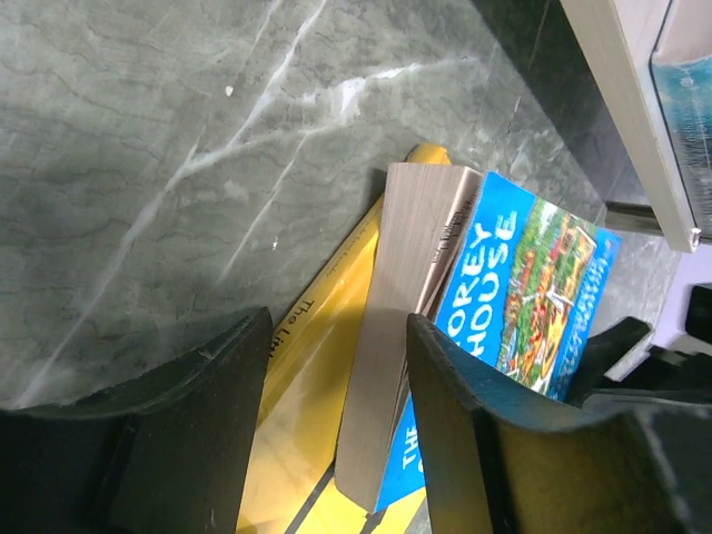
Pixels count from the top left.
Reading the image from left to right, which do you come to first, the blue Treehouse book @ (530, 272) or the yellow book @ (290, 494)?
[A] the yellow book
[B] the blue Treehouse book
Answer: A
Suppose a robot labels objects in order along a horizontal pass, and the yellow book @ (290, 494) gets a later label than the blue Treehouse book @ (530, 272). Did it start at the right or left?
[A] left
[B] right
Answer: B
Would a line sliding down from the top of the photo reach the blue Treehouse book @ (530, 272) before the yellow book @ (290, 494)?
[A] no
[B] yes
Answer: B
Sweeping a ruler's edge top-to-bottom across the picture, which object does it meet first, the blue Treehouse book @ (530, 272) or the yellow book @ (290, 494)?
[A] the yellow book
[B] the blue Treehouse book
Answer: B
